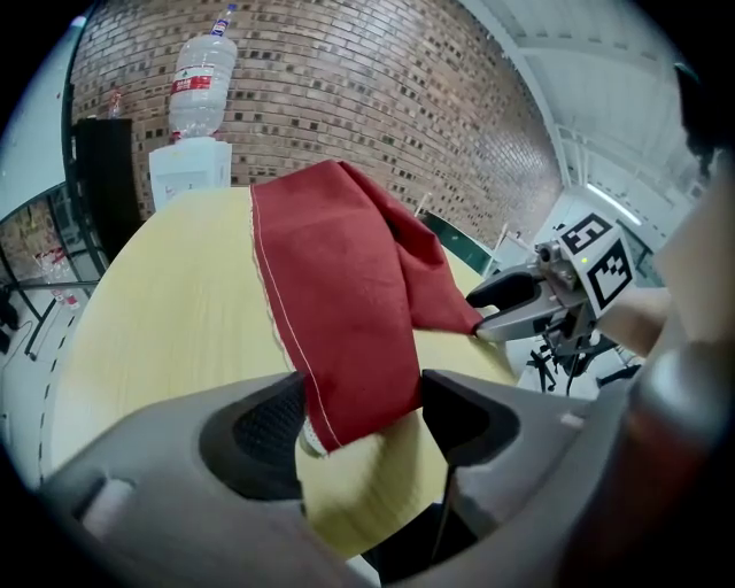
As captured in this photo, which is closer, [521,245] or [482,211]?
[482,211]

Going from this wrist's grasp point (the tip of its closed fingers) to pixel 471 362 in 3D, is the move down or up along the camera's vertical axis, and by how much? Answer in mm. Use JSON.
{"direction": "down", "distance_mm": 20}

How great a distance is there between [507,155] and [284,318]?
2468 mm

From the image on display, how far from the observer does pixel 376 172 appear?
3.545 feet

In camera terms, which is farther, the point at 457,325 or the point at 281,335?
the point at 457,325

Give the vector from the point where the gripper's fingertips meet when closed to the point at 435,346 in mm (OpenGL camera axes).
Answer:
(59, -1, -48)

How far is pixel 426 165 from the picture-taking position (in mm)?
1161

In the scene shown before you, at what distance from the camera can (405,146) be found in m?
1.001

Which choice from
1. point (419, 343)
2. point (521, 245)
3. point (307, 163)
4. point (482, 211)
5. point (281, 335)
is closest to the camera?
point (281, 335)

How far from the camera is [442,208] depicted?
1.532 metres

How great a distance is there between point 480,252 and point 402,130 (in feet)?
3.352

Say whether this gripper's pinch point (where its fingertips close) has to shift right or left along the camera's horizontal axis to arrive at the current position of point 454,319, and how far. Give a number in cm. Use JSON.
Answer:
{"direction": "right", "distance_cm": 8.7}

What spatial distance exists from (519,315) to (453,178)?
1.689m

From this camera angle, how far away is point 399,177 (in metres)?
1.163

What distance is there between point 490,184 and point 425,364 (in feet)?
7.486

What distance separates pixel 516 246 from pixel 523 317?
10.642 ft

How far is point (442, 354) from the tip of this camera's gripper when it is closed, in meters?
0.078

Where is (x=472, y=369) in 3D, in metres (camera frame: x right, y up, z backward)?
(0.105, -0.079, -0.150)

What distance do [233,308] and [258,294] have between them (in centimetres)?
2.6

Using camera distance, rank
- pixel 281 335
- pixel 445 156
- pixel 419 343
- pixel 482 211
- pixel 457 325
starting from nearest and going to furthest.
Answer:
pixel 281 335
pixel 419 343
pixel 457 325
pixel 445 156
pixel 482 211

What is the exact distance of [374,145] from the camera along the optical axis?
0.937m

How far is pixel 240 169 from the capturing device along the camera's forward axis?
2.418ft

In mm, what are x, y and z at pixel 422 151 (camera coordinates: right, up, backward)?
(408, 1039, -1061)

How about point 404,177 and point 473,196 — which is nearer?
point 404,177

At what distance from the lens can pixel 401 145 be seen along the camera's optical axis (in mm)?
989

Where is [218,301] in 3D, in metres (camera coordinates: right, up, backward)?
(-0.129, -0.010, -0.124)

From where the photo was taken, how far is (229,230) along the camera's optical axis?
0.204m
